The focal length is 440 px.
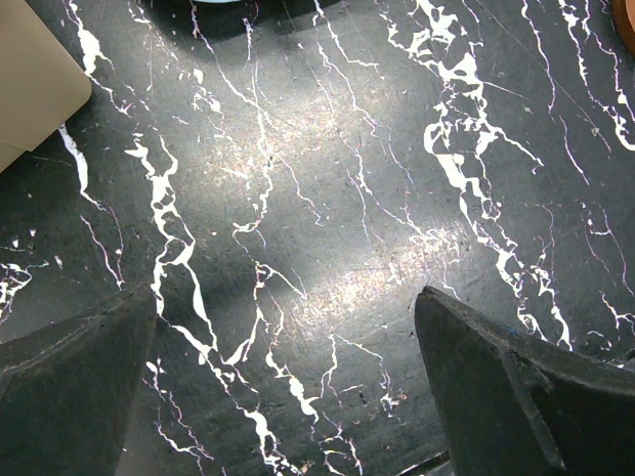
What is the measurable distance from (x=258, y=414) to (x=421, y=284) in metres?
0.142

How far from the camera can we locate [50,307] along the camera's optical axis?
26.8 cm

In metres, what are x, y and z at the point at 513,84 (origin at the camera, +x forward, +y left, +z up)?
(0.320, -0.138, 0.108)

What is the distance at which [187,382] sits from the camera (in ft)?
0.934

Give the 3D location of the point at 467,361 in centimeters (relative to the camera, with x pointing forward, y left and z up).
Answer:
(10.9, -3.6, -3.0)

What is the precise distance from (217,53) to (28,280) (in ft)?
0.616

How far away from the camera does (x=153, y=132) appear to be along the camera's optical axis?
0.276 metres

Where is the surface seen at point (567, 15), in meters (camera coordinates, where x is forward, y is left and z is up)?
(0.326, -0.179, 0.159)

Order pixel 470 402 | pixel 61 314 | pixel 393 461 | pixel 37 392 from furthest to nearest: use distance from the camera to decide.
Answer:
pixel 393 461, pixel 61 314, pixel 470 402, pixel 37 392

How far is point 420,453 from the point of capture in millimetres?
316

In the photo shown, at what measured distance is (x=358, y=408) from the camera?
30.6 centimetres

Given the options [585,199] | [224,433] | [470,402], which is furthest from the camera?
[585,199]

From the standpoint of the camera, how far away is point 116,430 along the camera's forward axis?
115mm

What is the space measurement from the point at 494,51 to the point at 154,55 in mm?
232

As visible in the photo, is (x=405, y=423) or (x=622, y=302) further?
(x=622, y=302)

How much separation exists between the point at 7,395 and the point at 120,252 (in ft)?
0.719

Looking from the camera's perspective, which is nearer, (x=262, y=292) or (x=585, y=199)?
(x=262, y=292)

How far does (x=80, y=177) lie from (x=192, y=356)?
13.5cm

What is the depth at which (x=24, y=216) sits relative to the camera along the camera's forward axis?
0.864 ft

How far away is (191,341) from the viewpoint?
28.4 cm

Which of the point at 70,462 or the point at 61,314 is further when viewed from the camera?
the point at 61,314

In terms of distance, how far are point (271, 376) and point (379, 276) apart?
0.099 meters

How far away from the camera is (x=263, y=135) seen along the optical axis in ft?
0.948
